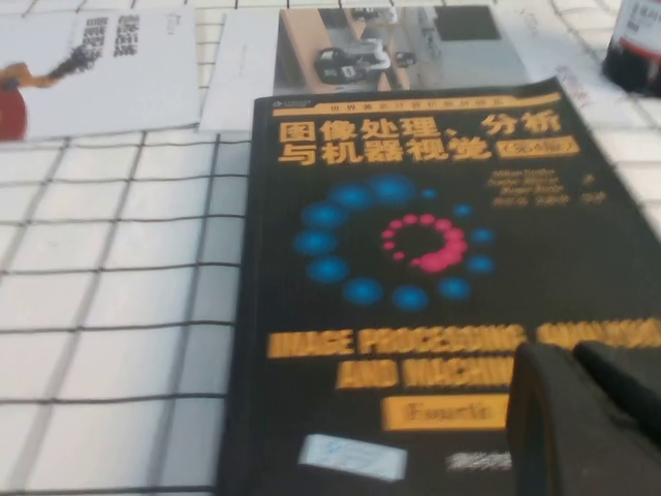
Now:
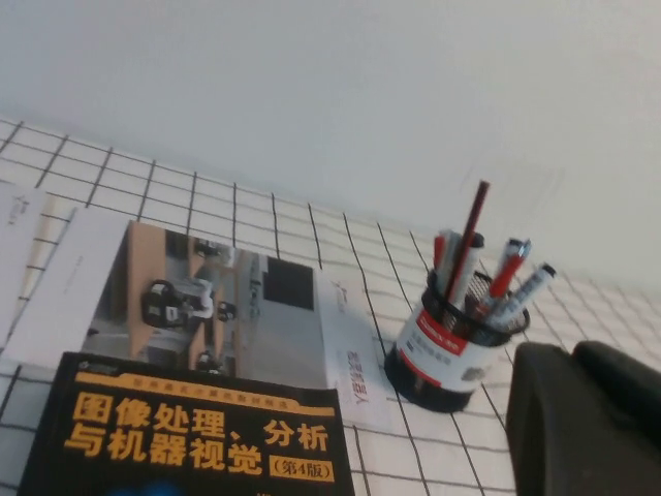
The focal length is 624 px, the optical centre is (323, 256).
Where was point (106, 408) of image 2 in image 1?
[311, 130]
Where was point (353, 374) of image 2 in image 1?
[569, 84]
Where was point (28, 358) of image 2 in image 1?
[224, 125]
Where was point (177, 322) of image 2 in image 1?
[356, 77]
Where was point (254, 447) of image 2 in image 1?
[476, 138]
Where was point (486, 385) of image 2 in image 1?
out of view
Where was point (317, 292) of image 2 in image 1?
[500, 23]
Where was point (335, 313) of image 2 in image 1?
[527, 39]
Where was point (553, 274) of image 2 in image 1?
out of view
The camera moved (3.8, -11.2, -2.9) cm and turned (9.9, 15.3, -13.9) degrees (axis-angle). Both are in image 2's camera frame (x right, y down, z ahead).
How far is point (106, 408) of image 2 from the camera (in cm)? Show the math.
Match in image 1: (311, 130)
Lens distortion: small
Corrected for the turn = (311, 130) rotated by (-9.9, -15.3, 13.9) degrees = (161, 217)
Shift in y = 217 − 408 = -191 px
Pixels from centre = 217 − 256 = -39 px
Depth = (focal length × move down − pixels from centre × move ahead) / shift = (624 × (-11.2) − (-39) × (-2.9)) / (-191) = (-6988.8 − 113.1) / (-191) = -7101.9 / (-191) = 37.2 cm
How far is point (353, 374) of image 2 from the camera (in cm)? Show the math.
Match in image 1: (569, 84)
Lens distortion: small
Corrected for the turn = (569, 84) rotated by (-9.9, -15.3, 13.9) degrees = (406, 242)
Shift in y = 242 − 374 = -132 px
Pixels from centre = 242 − 256 = -14 px
Depth = (focal length × move down − pixels from centre × move ahead) / shift = (624 × (-11.2) − (-14) × (-2.9)) / (-132) = (-6988.8 − 40.6) / (-132) = -7029.4 / (-132) = 53.3 cm
